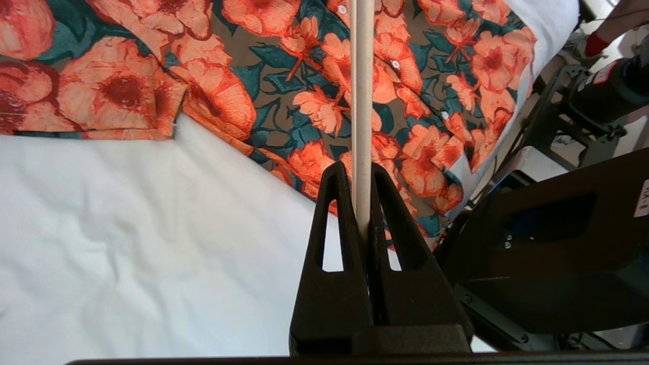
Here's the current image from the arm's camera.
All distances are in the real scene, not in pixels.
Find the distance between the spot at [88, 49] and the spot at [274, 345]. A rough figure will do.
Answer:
37cm
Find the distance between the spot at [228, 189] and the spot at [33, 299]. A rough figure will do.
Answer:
20cm
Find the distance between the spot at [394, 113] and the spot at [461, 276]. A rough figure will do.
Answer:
24cm
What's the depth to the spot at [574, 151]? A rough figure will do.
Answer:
54cm
